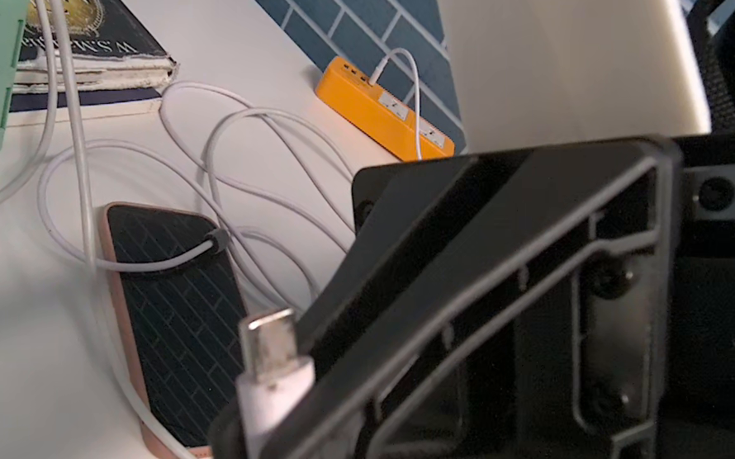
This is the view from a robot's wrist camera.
Q: I want to know how far the pink-cased phone near x=181, y=331 is from the camera. Roughly is fine.
A: 0.27 m
Q: I want to know how far the spot at x=265, y=260 is from the camera. Roughly is fine.
A: 0.36 m
Q: I want to know how far the spot at x=147, y=402 is from the camera. Roughly is fine.
A: 0.23 m
